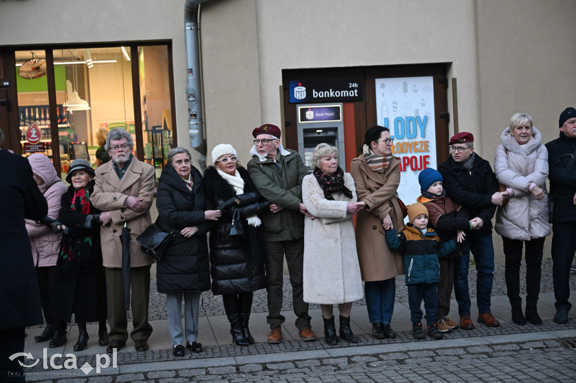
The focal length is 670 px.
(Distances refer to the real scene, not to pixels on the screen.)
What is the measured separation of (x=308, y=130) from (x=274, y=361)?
4765 mm

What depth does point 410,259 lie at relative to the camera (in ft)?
20.7

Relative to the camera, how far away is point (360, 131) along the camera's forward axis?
10.0m

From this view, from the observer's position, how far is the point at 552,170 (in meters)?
6.82

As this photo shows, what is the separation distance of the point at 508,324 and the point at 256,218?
9.15 feet

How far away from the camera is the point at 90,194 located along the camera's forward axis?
6.56m

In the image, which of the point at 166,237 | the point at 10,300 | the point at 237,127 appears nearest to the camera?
the point at 10,300

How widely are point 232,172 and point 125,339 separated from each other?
189 centimetres

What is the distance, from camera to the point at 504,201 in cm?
678

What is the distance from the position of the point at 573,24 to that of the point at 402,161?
10.6ft

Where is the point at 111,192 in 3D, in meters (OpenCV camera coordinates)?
(-1.65, 0.01, 6.31)

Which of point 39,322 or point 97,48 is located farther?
point 97,48

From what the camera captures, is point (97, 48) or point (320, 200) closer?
point (320, 200)

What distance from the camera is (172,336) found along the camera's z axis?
616 centimetres

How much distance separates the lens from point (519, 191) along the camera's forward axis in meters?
6.66

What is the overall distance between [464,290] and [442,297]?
28 cm

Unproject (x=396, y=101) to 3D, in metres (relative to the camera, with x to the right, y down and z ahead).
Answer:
(1.63, -1.34, 10.09)

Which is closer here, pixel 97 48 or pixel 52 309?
pixel 52 309

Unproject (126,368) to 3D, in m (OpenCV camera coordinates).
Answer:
(-1.38, 1.52, 5.77)

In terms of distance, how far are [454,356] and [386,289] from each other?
93cm

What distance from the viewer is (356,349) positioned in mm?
6121

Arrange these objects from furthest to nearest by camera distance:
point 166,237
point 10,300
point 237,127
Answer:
1. point 237,127
2. point 166,237
3. point 10,300

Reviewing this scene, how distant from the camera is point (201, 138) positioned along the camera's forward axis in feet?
30.9
